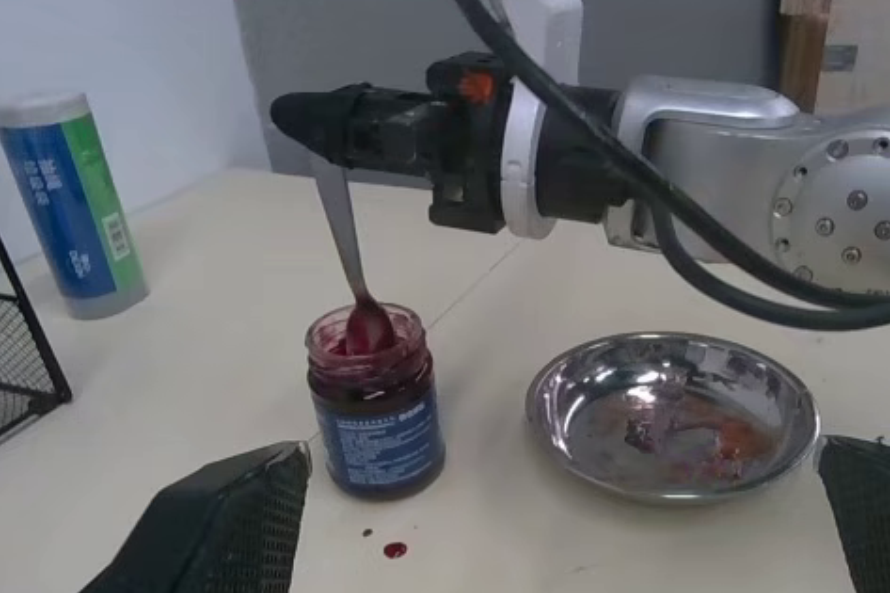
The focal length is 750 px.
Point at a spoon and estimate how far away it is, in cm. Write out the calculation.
Position in the image: (367, 326)
Endpoints: (324, 160), (372, 352)
Apparent size = √((372 - 324)² + (352 - 160)²) = 198 px
True size ≈ 8.3 cm
Depth = focal length · true size / apparent size = 750 · 8.3 / 198 = 31.4 cm
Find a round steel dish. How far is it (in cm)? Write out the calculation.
Position in the image: (657, 416)
Endpoints: (527, 418), (817, 418)
Apparent size = 817 - 527 = 290 px
True size ≈ 13.7 cm
Depth = focal length · true size / apparent size = 750 · 13.7 / 290 = 35.4 cm
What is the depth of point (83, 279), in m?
0.506
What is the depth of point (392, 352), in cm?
31.5
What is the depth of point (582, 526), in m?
0.330
